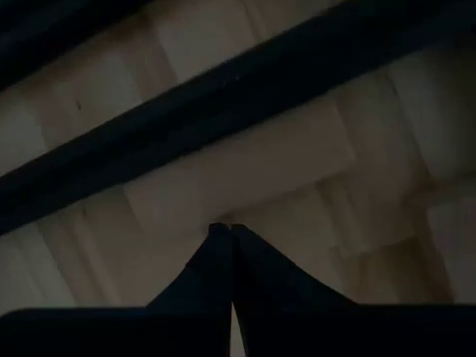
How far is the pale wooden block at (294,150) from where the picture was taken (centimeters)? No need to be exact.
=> 10 cm
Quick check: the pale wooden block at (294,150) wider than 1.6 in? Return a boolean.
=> false
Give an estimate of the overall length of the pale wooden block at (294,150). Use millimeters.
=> 75 mm
